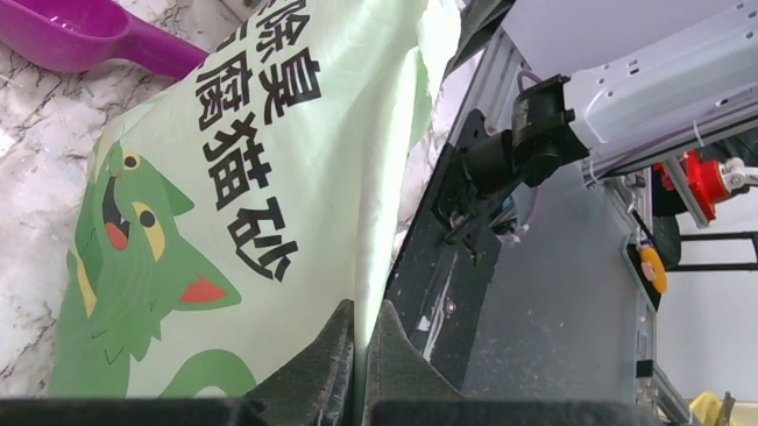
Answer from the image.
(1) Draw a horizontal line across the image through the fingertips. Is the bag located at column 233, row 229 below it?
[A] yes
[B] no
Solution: [B] no
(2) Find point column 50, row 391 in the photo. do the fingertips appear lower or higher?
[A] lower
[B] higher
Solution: [B] higher
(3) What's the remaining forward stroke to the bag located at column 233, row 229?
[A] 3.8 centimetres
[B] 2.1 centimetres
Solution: [A] 3.8 centimetres
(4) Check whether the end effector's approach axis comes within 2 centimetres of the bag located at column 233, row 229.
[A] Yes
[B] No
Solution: [B] No
